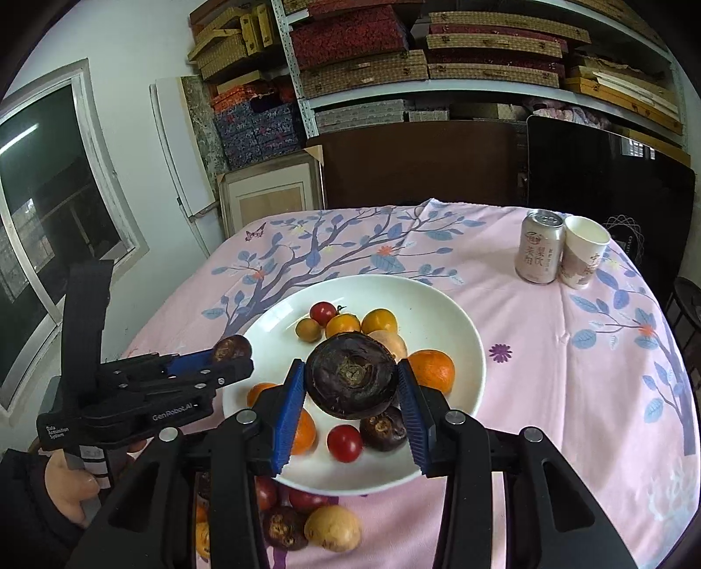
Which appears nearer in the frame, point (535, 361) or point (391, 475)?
point (391, 475)

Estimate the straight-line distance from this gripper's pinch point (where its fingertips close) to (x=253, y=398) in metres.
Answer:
0.137

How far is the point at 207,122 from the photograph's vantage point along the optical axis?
1137 millimetres

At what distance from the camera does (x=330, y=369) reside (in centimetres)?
11.6

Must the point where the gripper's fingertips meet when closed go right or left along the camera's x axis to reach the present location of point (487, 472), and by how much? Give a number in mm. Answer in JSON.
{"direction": "right", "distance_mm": 32}

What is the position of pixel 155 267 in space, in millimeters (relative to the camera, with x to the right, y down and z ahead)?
(-983, -156, 1078)

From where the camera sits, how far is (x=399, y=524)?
0.493 ft

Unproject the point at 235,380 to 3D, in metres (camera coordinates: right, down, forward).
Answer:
(-0.090, 0.063, 0.188)

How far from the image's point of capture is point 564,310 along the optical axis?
261 mm

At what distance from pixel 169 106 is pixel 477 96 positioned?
1.468 metres

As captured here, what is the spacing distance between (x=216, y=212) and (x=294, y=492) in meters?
1.571

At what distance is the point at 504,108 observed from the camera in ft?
2.456

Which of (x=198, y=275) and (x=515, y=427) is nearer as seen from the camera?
(x=515, y=427)

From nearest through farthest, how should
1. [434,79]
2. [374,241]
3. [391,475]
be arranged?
[391,475] < [374,241] < [434,79]

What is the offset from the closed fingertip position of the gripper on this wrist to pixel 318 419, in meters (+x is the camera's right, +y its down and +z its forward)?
(-0.032, 0.076, 0.102)

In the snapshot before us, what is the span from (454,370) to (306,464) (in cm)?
14.8

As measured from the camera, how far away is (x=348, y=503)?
17.2cm

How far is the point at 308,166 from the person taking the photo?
1086 millimetres

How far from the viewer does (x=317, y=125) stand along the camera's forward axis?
1.046 m

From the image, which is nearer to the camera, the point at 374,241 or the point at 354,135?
the point at 374,241

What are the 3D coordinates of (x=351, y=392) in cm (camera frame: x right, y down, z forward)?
(-0.1, 4.0, 11.1)

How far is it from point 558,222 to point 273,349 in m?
0.395

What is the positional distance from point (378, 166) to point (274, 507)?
1.139m

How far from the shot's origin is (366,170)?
3.454 ft

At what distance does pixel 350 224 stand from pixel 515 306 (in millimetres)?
353

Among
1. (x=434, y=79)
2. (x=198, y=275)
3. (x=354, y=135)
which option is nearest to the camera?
(x=198, y=275)

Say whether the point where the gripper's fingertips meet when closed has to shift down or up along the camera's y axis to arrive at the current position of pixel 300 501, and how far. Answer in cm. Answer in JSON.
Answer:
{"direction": "down", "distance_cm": 11.9}
